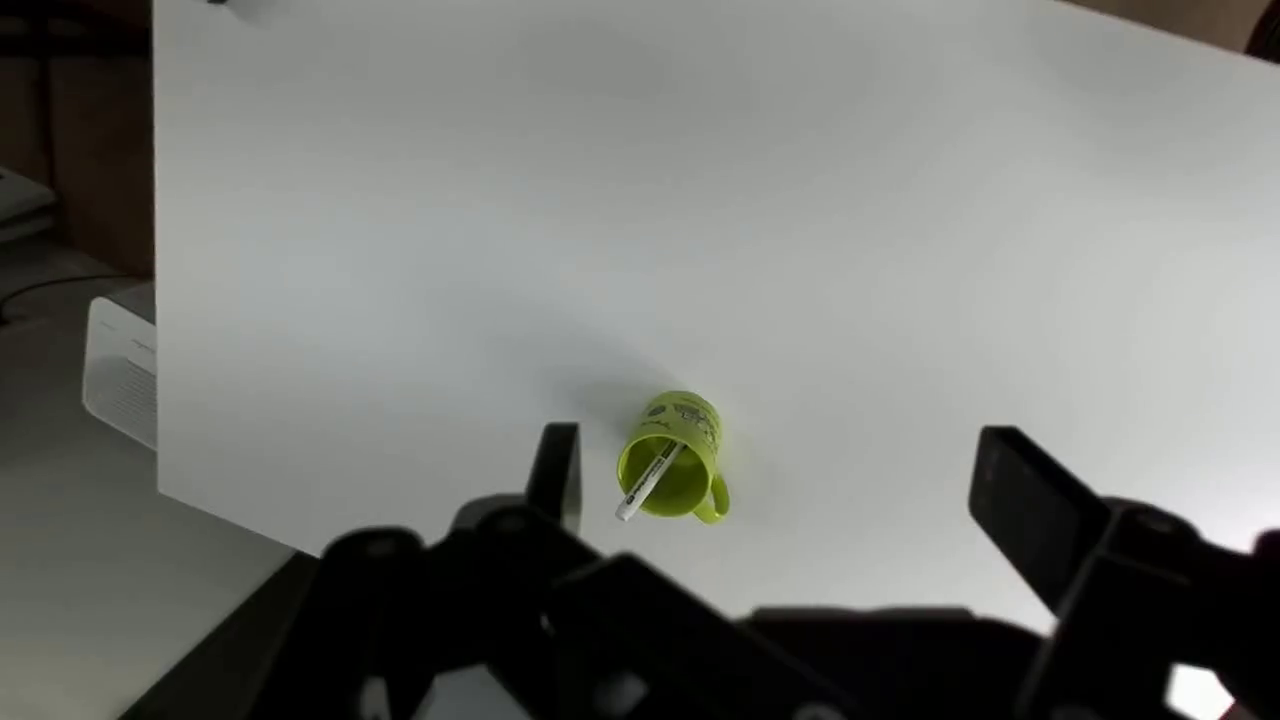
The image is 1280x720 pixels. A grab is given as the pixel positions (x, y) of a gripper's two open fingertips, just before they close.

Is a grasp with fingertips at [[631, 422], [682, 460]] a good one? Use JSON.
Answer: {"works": true}

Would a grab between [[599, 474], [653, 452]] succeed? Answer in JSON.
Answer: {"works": true}

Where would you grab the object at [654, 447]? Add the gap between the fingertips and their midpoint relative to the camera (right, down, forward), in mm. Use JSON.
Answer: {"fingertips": [[627, 415], [674, 486]], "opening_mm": 81, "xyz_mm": [6, 79, 666]}

